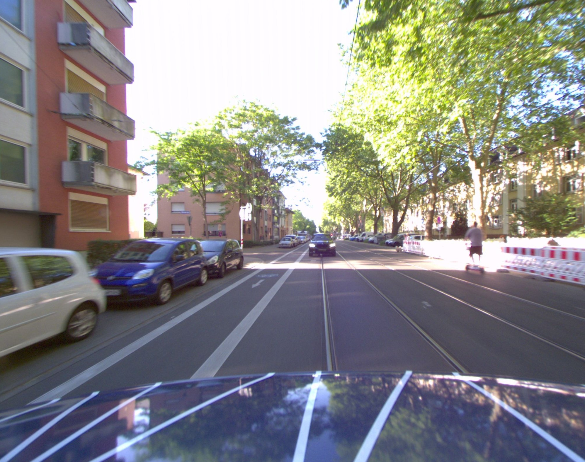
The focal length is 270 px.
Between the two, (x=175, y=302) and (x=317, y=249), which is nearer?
(x=175, y=302)

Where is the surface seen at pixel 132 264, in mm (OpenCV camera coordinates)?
(-3761, 826, 6819)

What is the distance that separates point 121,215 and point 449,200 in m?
46.9

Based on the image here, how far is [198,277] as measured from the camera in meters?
8.48

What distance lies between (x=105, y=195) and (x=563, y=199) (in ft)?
116

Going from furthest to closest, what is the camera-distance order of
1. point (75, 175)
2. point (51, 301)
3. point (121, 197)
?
point (121, 197), point (75, 175), point (51, 301)

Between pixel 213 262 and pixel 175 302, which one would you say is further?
pixel 213 262

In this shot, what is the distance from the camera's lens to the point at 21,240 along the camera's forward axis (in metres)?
11.0

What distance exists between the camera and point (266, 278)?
10696 millimetres

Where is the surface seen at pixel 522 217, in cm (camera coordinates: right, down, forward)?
(2203, -127, 2336)

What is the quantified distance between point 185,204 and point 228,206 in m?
5.68

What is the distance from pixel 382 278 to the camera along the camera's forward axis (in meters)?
9.90

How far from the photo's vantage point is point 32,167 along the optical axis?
10.9 meters

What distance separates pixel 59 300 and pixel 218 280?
615cm

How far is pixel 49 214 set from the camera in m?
11.3

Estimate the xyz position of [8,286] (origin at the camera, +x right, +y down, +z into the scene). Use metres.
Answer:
(-3.47, 0.69, 3.67)

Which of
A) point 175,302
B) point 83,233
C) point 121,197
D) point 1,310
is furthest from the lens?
point 121,197

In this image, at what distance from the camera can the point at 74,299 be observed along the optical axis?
14.6 ft

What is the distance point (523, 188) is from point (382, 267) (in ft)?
85.7

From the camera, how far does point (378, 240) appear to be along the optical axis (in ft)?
140

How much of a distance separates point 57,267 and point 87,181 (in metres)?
8.96

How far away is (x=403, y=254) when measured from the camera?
21.8 m

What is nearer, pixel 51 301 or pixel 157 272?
pixel 51 301
